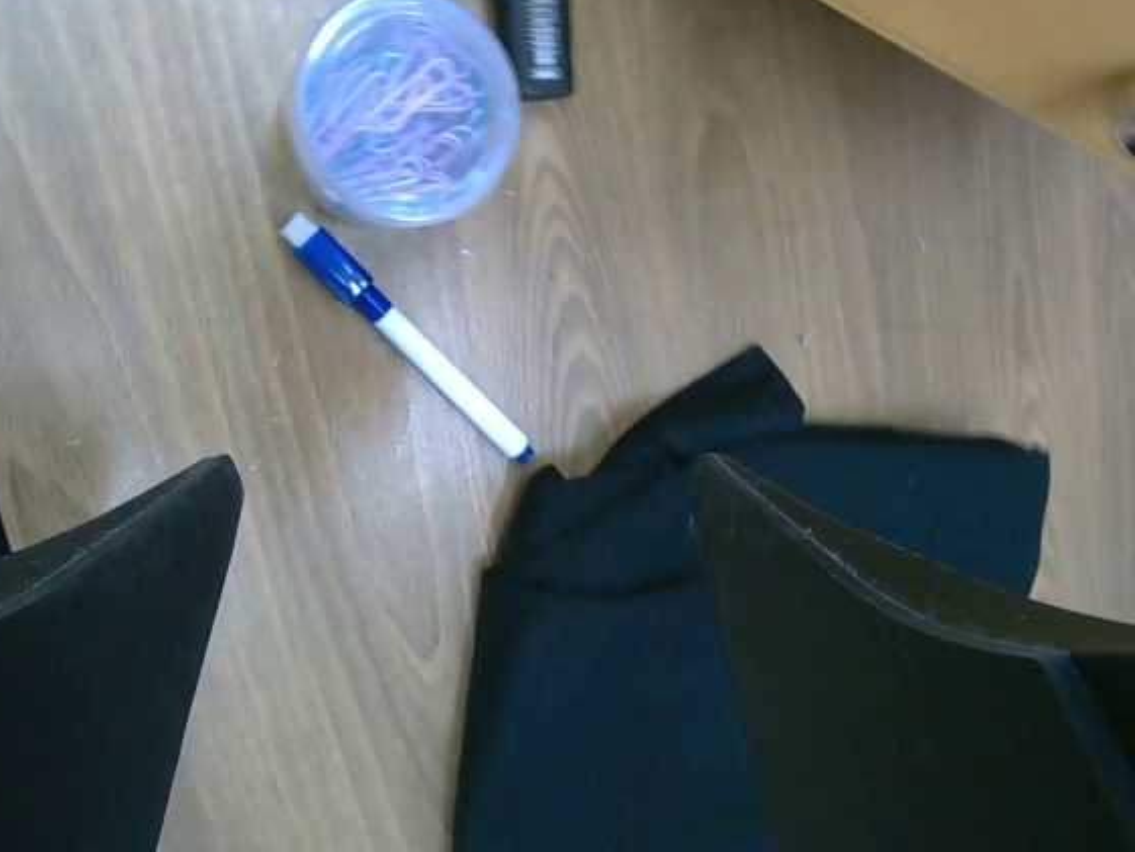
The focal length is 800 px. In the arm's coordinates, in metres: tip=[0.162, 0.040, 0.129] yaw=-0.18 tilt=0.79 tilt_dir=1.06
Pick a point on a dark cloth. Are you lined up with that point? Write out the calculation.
Dark cloth: at (630, 691)
Where the gripper would land if it went straight down: (362, 387)
Offset right in the image ≈ 0.090 m
Offset up in the image ≈ -0.115 m
Image right, in the arm's axes = (cos(yaw), sin(yaw)) = (cos(-0.18), sin(-0.18)) = (0.984, -0.179)
Image up, in the arm's axes = (-sin(yaw), cos(yaw)) = (0.179, 0.984)
Move = offset right × image right + offset up × image up = 0.090 × (0.984, -0.179) + (-0.115) × (0.179, 0.984) = (0.068, -0.129) m
Target = tip + move = (0.162, 0.040) + (0.068, -0.129) = (0.230, -0.089) m
Length of the move = √(0.068² + (-0.129)²) = 0.146 m
Lined up (within 0.02 m)? 0.146 ≥ 0.02, so no
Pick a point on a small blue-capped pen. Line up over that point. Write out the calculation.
Small blue-capped pen: at (405, 341)
Where the gripper would land if it went straight down: (362, 387)
Offset right in the image ≈ 0.012 m
Offset up in the image ≈ 0.015 m
Image right, in the arm's axes = (cos(yaw), sin(yaw)) = (cos(-0.18), sin(-0.18)) = (0.984, -0.179)
Image up, in the arm's axes = (-sin(yaw), cos(yaw)) = (0.179, 0.984)
Move = offset right × image right + offset up × image up = 0.012 × (0.984, -0.179) + 0.015 × (0.179, 0.984) = (0.014, 0.013) m
Target = tip + move = (0.162, 0.040) + (0.014, 0.013) = (0.176, 0.053) m
Length of the move = √(0.014² + 0.013²) = 0.019 m
Already lined up (within 0.02 m)? 0.019 < 0.02, so yes
